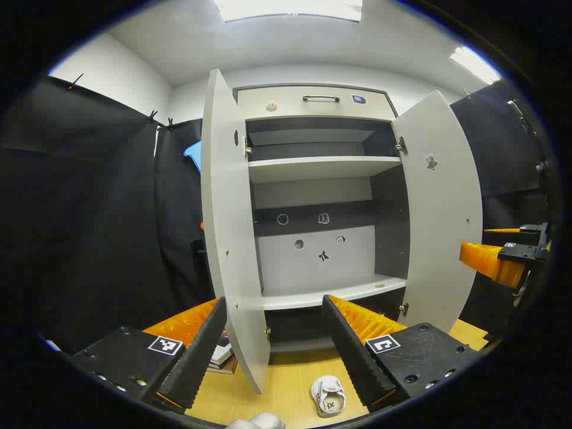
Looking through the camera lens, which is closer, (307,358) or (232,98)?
(232,98)

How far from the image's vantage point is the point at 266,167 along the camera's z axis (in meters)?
0.498

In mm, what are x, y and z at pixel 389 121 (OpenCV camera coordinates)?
(329, -335, 471)

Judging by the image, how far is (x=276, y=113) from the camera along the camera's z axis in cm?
45.1

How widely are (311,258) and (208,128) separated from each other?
635 millimetres

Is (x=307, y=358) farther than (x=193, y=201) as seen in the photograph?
No

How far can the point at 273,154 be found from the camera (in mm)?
695

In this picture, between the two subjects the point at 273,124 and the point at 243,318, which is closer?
the point at 243,318

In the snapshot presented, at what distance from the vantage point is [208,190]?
21.1 cm

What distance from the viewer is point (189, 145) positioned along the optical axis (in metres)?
0.894

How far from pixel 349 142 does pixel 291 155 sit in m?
0.260

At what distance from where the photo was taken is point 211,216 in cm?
21.1

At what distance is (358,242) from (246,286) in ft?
1.817

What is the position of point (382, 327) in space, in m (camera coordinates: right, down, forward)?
(0.059, 0.076, 0.084)

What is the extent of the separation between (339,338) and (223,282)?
16.4cm

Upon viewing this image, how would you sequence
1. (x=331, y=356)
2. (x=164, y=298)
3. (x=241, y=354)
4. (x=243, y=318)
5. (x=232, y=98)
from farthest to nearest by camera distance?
(x=164, y=298) → (x=331, y=356) → (x=232, y=98) → (x=243, y=318) → (x=241, y=354)

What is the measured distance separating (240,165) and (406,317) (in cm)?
67.2

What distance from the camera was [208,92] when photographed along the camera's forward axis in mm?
210

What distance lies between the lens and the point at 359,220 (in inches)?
28.98

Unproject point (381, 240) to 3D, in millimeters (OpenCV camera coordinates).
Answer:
(372, 112, 668)

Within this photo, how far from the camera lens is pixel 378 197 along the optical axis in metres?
0.676

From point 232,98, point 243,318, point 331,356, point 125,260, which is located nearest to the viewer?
point 243,318

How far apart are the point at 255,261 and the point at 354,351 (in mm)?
384
